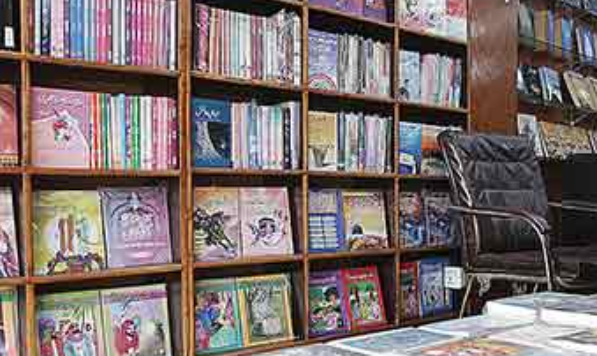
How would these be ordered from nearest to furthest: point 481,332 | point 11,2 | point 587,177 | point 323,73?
1. point 481,332
2. point 11,2
3. point 323,73
4. point 587,177

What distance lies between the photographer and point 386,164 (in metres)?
2.93

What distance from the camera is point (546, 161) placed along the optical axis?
11.9 feet

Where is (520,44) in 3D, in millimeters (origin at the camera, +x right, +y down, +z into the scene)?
(1272, -751, 3659)

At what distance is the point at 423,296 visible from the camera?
3.02 m

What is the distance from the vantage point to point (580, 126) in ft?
13.6

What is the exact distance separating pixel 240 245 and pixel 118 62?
0.76m

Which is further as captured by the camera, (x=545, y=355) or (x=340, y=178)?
(x=340, y=178)

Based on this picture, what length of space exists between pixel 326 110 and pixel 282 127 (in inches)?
13.0

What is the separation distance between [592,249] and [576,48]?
1713 millimetres

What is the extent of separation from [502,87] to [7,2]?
2267 millimetres

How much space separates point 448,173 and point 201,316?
1.13m

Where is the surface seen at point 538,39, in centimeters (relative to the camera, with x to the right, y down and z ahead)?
(141, -80, 374)

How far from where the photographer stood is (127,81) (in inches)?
100

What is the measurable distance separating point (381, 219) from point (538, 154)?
3.93 feet

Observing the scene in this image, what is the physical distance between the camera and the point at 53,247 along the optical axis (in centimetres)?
220

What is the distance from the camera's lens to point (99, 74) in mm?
2486

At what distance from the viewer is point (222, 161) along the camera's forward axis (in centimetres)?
249

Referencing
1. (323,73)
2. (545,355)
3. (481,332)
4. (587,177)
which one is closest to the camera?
(545,355)

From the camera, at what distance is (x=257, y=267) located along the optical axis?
8.95 ft

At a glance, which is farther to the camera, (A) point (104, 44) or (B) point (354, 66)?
(B) point (354, 66)

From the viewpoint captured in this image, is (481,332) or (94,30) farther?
(94,30)

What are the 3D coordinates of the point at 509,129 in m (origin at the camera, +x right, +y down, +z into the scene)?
(1.12, -0.25, 3.37)
